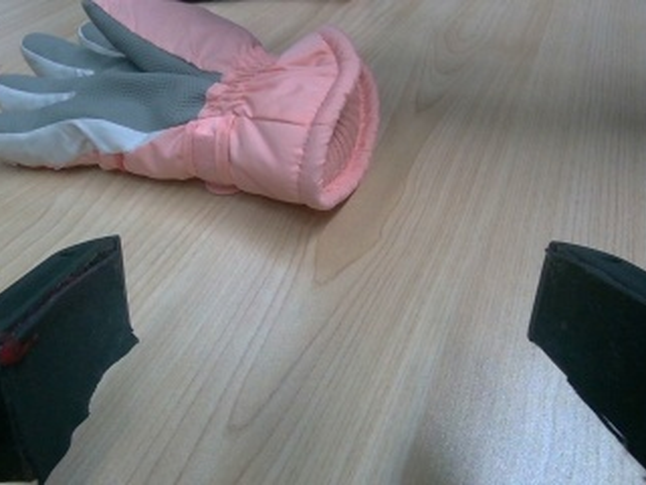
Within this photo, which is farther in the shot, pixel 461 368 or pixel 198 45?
pixel 198 45

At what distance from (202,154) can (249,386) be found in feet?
0.320

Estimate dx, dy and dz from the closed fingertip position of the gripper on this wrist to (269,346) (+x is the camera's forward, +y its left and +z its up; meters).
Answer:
(0.030, 0.018, -0.027)

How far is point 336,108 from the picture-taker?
0.551ft

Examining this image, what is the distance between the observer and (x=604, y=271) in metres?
0.077

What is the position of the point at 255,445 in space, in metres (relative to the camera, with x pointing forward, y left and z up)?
(0.122, 0.019, -0.057)

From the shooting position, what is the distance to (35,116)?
197 mm

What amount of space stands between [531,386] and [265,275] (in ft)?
0.308

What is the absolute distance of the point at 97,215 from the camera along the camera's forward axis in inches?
7.37

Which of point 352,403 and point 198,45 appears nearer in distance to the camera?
point 352,403

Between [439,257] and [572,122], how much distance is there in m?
0.126

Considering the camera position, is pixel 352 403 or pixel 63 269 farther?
pixel 352 403

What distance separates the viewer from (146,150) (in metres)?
0.187

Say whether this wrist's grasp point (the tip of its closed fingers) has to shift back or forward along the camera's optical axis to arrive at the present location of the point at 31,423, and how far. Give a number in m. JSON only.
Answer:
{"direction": "back", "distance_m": 0.053}

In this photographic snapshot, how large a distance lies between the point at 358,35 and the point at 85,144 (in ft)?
0.677

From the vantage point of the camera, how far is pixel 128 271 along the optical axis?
0.541 ft

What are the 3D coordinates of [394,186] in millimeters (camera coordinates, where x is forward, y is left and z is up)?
(199, -32, 25)

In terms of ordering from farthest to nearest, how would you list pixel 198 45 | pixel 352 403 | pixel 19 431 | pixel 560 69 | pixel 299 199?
pixel 560 69, pixel 198 45, pixel 299 199, pixel 352 403, pixel 19 431

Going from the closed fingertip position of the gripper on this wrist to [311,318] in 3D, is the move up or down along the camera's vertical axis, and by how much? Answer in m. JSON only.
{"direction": "down", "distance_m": 0.019}

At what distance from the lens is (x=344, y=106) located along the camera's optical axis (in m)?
0.184

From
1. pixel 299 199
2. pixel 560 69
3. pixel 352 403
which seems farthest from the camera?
pixel 560 69

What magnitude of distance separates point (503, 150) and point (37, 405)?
0.701 ft

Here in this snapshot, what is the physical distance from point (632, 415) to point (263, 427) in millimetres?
89

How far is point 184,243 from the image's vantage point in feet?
0.575

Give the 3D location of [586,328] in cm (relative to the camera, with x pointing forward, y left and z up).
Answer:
(8.0, -4.6, -1.5)

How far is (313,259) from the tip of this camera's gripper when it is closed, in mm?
56

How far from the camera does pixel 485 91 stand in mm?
257
